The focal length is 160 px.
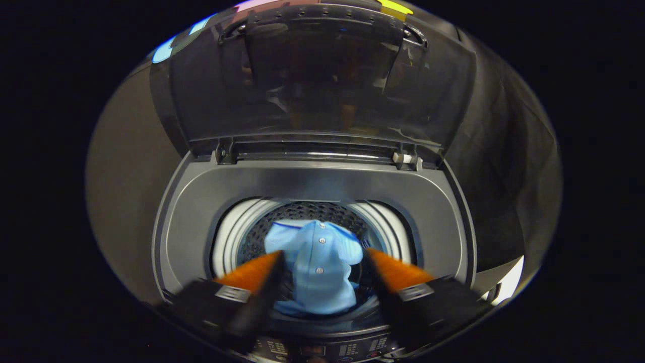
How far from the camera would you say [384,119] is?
0.17 meters

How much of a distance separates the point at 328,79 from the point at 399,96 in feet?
0.27

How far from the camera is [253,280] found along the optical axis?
85 millimetres

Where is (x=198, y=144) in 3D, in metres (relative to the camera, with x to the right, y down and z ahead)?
(-0.188, -0.074, 0.182)

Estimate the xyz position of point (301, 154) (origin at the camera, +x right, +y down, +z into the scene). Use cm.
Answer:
(-3.0, -5.0, 20.6)

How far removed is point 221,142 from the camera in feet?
0.61

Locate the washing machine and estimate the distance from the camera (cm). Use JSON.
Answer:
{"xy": [191, 222], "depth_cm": 16.6}

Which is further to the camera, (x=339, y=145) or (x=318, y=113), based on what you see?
(x=339, y=145)

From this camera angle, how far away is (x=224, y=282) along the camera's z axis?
74mm

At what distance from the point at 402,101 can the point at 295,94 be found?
12.0 centimetres

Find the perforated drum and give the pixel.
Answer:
[302,212]

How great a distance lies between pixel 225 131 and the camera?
0.17 meters

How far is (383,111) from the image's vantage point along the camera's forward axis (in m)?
0.16

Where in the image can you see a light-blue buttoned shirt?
(315,264)

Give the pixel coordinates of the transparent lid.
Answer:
[322,80]

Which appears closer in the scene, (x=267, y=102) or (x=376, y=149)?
(x=267, y=102)

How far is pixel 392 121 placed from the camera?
6.84 inches

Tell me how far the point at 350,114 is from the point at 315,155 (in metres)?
0.07

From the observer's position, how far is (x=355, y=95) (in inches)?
5.89

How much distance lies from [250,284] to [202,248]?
0.16 metres
